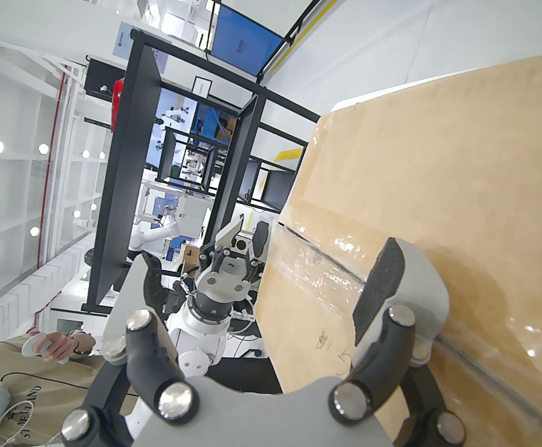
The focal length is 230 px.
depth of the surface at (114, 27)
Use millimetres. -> 2884
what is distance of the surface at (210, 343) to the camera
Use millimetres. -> 333
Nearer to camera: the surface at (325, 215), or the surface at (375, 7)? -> surface at (325, 215)
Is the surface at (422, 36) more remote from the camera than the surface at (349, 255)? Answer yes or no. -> yes
